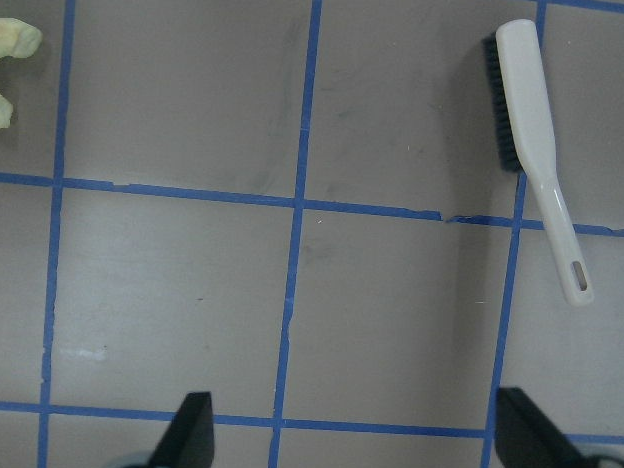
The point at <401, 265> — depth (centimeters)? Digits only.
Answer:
49.6
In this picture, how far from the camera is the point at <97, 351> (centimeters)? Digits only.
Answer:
49.0
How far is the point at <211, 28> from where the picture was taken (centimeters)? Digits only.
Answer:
46.2
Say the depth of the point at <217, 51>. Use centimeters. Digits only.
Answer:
46.4
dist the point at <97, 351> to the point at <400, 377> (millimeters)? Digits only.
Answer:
325
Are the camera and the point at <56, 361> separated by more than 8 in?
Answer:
Yep
